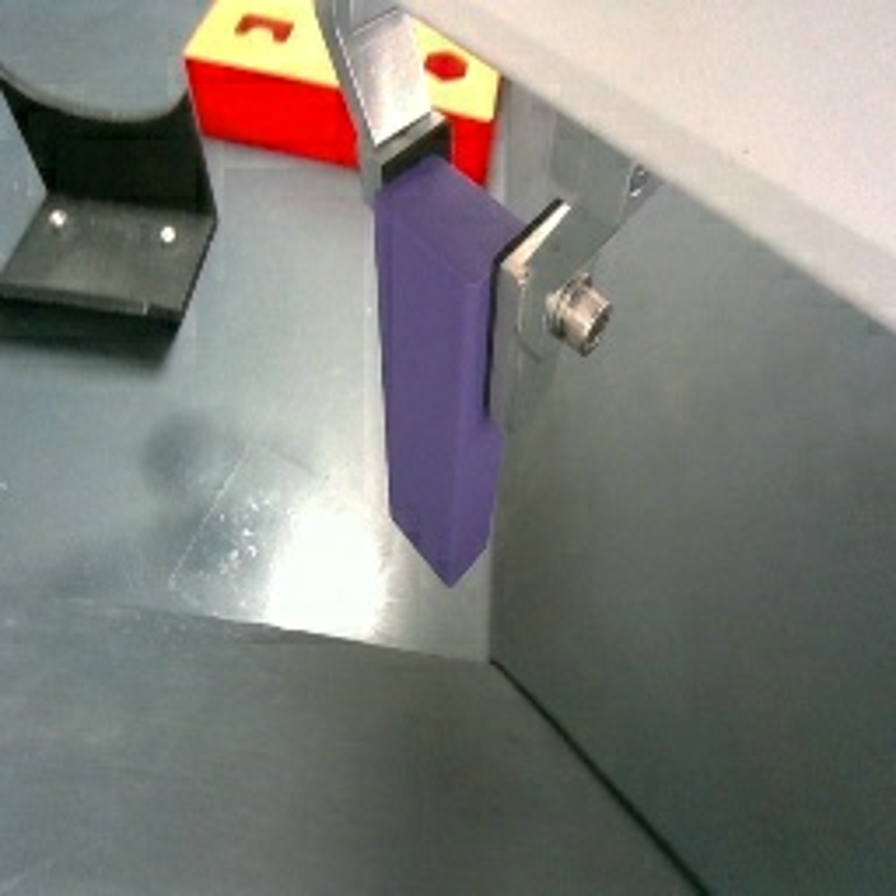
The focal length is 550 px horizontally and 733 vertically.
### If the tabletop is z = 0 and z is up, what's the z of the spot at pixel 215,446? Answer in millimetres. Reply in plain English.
Relative to the tabletop, the height of the spot at pixel 215,446 is 0 millimeters.

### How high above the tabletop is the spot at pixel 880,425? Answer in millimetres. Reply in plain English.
The spot at pixel 880,425 is 132 millimeters above the tabletop.

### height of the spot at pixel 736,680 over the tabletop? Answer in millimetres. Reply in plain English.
The spot at pixel 736,680 is 91 millimeters above the tabletop.

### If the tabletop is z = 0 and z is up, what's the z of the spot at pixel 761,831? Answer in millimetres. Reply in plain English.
Measured up from the tabletop, the spot at pixel 761,831 is at 91 millimeters.

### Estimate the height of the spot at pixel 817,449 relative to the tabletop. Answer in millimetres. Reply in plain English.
Relative to the tabletop, the height of the spot at pixel 817,449 is 119 millimeters.

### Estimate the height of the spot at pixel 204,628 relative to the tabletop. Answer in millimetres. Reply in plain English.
Measured up from the tabletop, the spot at pixel 204,628 is at 17 millimeters.

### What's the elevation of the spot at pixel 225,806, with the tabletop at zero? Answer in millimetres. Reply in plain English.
The spot at pixel 225,806 is 75 millimeters above the tabletop.

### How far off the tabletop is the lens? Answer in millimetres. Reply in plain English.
The lens's height over the tabletop is 263 millimeters.

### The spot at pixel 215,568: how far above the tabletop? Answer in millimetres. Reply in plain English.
The spot at pixel 215,568 is 0 millimeters above the tabletop.

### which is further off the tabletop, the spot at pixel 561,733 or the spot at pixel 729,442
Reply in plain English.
Of the spot at pixel 561,733 and the spot at pixel 729,442, the spot at pixel 729,442 is higher.

